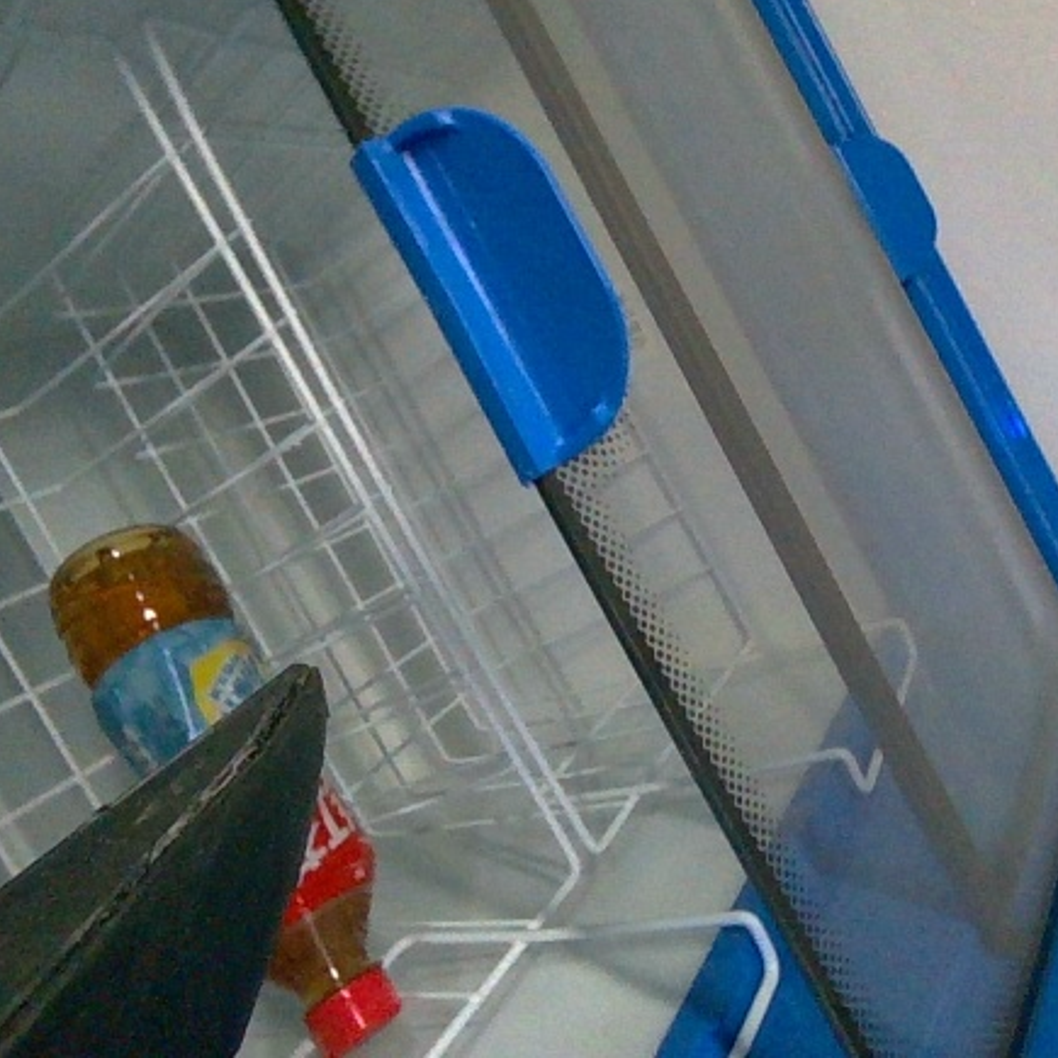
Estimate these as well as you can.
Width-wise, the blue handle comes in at thirty-six millimetres.
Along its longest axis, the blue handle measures seventy-six millimetres.
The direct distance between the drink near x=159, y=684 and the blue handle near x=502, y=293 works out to two hundred fifty-one millimetres.
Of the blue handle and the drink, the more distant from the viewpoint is the drink.
